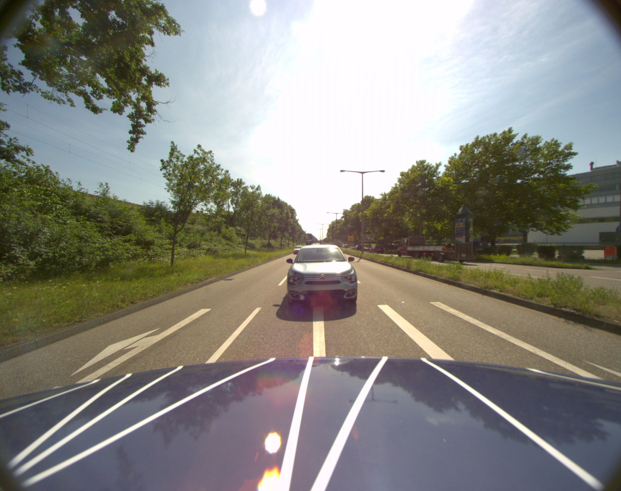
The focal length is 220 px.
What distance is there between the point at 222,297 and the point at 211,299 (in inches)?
15.9

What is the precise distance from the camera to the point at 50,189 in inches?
497

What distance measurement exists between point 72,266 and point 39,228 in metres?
1.93

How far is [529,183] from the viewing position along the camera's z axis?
26.3 metres

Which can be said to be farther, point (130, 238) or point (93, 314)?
point (130, 238)

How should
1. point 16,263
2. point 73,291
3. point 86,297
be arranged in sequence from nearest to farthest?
point 86,297 → point 73,291 → point 16,263

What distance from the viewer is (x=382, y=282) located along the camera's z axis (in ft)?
29.6

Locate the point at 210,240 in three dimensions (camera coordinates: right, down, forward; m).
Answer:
(-11.63, -0.83, 25.08)

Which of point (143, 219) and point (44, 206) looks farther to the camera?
point (143, 219)

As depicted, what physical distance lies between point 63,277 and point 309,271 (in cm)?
1139

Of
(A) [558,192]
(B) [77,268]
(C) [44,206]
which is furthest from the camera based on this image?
(A) [558,192]

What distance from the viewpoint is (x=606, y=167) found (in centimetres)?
7750

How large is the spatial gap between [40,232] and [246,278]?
8.92 m

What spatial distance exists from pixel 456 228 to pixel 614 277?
11.5 meters

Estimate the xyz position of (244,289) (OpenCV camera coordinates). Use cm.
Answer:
(-259, 160, 839)

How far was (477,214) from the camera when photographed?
2523 cm

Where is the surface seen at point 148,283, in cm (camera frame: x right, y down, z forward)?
(-642, 140, 859)

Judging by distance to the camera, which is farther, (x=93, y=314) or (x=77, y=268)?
(x=77, y=268)

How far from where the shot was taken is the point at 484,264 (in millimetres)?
17209

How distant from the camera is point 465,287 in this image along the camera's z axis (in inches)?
271

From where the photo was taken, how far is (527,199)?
2384cm

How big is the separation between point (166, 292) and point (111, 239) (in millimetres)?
11136

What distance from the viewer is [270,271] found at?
1401cm
